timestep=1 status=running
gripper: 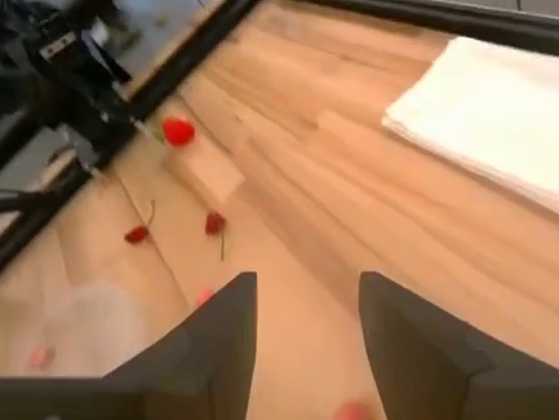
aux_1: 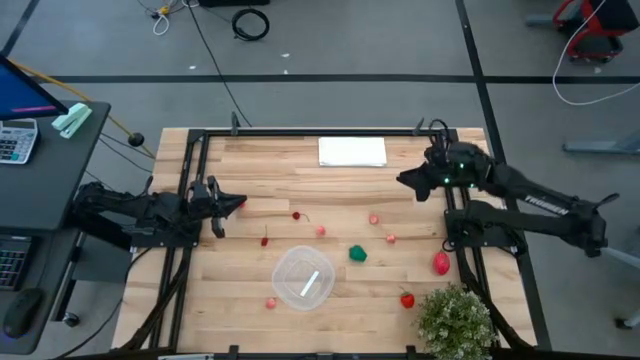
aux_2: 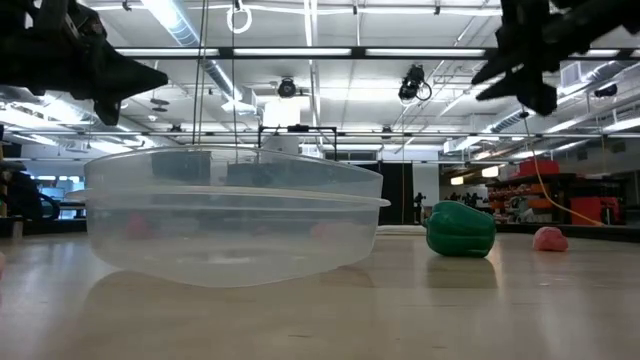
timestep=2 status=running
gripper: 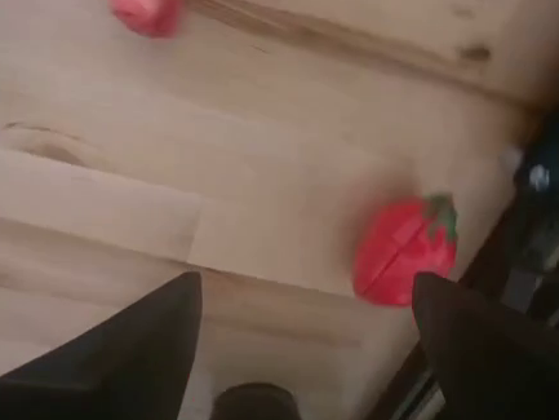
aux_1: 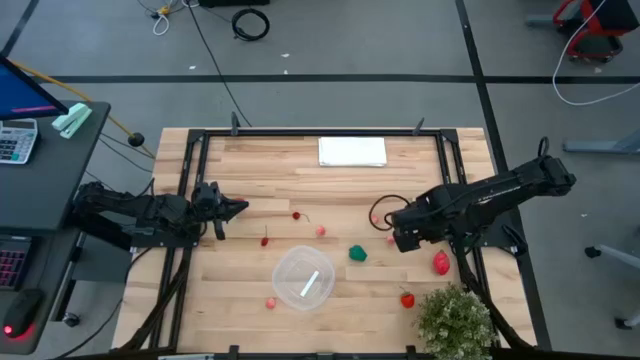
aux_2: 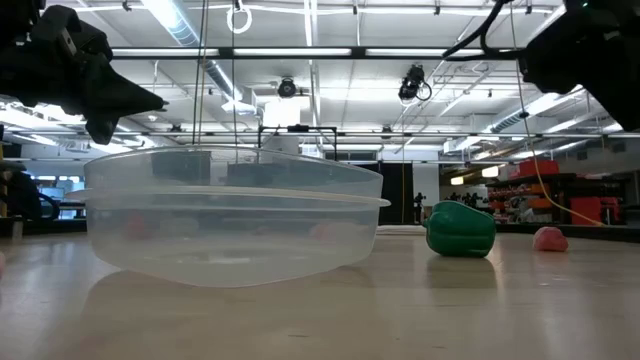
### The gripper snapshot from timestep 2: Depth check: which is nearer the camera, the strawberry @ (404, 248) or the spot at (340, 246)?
strawberry @ (404, 248)

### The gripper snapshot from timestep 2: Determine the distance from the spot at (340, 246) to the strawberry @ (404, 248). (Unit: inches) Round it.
2

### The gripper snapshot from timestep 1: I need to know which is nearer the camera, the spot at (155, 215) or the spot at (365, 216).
spot at (365, 216)

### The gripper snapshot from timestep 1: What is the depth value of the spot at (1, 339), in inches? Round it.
23

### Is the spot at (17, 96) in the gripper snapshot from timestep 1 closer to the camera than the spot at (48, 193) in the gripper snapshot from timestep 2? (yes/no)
no

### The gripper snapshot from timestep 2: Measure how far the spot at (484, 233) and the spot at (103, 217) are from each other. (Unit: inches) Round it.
8

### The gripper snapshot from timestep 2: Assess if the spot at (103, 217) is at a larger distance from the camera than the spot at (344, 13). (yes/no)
yes

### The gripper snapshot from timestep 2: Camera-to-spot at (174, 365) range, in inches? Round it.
3

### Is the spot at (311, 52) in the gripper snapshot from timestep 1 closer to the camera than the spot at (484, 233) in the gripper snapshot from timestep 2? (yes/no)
no

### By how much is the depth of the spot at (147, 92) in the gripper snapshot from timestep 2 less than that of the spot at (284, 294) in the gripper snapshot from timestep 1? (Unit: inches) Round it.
7

